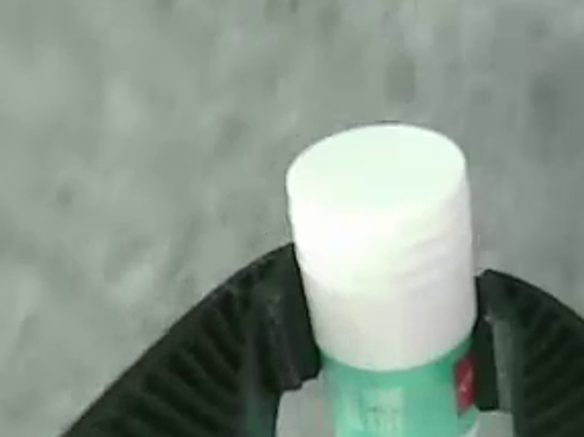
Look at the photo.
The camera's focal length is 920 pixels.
Q: Tell which is farther away: the surface at (137, 399) or the surface at (556, 111).
A: The surface at (556, 111)
Q: What depth does the camera see the surface at (160, 248) at (mm)?
A: 170 millimeters
Q: Less than 200 millimeters from the camera: is that where the surface at (250, 419) is?
A: Yes
Q: How much is the distance from the surface at (556, 111) to the surface at (121, 397) (mm)?
A: 77 millimeters
